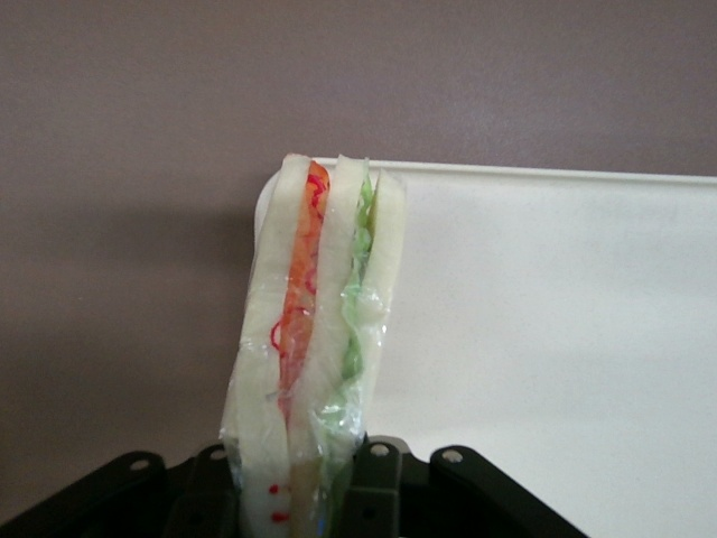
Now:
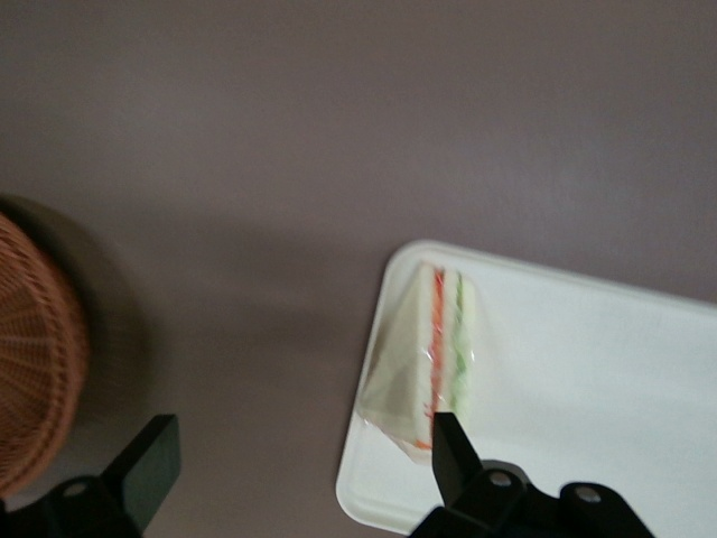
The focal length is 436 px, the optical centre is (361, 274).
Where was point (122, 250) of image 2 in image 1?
out of view
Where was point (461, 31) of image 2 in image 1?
out of view
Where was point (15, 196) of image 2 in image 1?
out of view
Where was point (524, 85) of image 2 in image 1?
out of view
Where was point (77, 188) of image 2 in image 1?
out of view
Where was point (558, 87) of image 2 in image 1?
out of view
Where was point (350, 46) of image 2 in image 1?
out of view
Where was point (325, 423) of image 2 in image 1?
hidden
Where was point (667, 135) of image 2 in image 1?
out of view
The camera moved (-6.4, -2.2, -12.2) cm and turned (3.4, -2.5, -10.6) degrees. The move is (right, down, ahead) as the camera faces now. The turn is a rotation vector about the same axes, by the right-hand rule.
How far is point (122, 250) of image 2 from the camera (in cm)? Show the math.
In image 1: out of view, so can't triangulate
Depth by eye ≈ 39.1 cm
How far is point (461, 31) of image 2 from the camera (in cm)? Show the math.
In image 1: out of view, so can't triangulate
Depth by eye ≈ 34.3 cm
